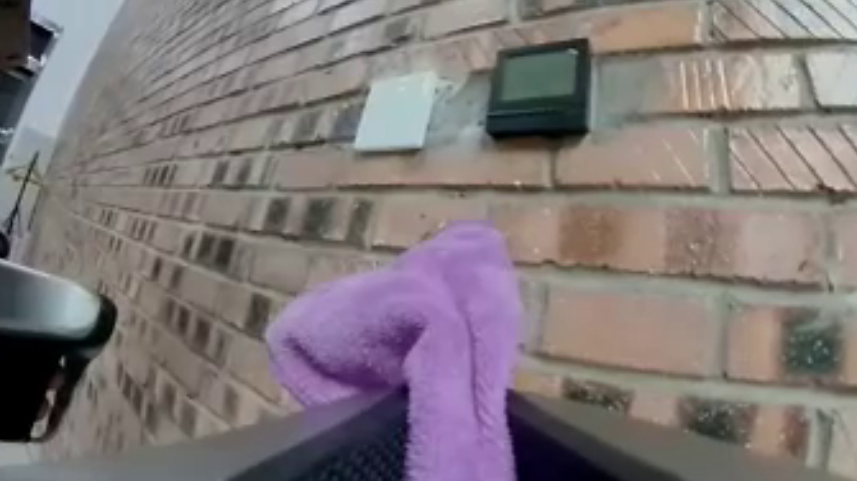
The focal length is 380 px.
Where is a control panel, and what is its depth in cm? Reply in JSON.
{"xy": [543, 88], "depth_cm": 31.2}
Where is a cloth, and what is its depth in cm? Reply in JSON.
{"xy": [441, 431], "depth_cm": 9.3}
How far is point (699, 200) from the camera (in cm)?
23.5
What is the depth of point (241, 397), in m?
0.399
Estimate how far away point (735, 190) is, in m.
0.225
